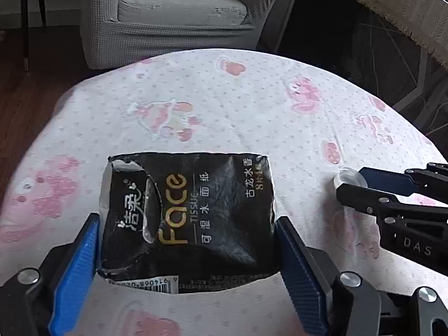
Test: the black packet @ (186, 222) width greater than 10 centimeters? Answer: no
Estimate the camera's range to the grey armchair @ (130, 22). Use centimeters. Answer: 89.0 centimeters
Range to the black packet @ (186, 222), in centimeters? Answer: 10.9 centimeters
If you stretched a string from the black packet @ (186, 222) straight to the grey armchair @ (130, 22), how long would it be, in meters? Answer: 0.910 meters
